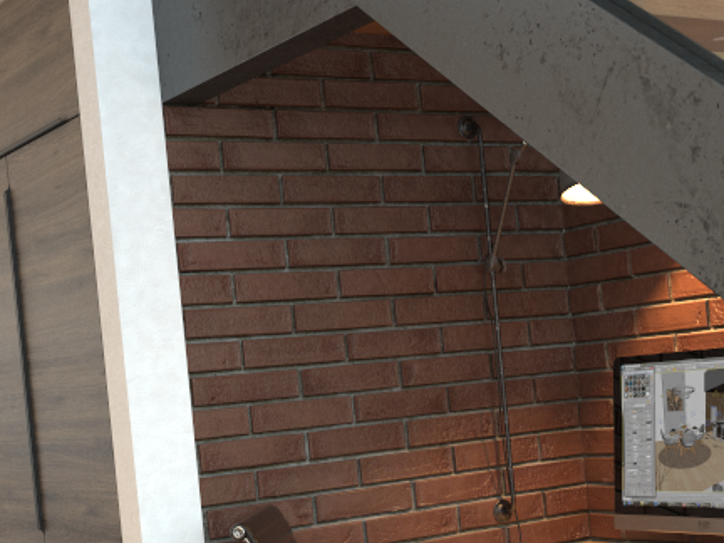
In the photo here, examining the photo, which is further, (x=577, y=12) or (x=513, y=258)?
(x=513, y=258)

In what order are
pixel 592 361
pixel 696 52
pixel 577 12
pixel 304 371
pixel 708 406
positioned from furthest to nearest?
pixel 592 361
pixel 304 371
pixel 708 406
pixel 577 12
pixel 696 52

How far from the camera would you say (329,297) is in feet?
13.0

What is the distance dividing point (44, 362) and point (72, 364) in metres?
0.22

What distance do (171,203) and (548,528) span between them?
4.65 ft

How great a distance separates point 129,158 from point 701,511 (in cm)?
164

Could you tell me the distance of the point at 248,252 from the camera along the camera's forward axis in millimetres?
3852

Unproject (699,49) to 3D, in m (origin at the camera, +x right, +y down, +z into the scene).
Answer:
(0.50, -0.33, 2.18)

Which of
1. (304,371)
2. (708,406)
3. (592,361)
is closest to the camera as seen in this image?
(708,406)

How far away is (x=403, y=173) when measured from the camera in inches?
162

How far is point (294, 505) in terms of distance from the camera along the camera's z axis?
12.6 ft

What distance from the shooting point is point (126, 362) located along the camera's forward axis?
12.0 ft

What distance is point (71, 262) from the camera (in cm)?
394

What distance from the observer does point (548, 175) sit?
4.37 m

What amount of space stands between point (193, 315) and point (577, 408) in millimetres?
1214

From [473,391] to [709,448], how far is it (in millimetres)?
783

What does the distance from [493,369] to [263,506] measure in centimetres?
80

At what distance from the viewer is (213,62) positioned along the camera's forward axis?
351 cm

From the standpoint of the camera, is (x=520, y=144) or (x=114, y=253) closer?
(x=114, y=253)

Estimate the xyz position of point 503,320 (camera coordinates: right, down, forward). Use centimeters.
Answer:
(40, 14, 423)

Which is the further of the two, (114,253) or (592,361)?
(592,361)

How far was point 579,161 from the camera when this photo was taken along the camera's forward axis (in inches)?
93.1

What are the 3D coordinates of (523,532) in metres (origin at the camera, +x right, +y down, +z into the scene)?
(0.46, 0.74, 4.18)
